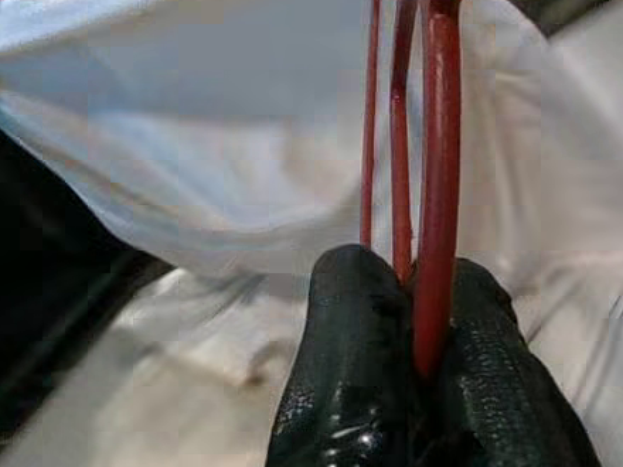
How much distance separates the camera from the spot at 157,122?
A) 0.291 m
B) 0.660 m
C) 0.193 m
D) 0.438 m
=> A
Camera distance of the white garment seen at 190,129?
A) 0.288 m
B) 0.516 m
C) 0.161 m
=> A
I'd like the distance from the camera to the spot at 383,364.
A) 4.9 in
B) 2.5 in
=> B
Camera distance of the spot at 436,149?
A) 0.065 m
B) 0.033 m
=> A
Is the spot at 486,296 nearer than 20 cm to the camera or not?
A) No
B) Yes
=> B
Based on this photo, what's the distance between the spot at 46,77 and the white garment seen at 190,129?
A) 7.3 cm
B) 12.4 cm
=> A
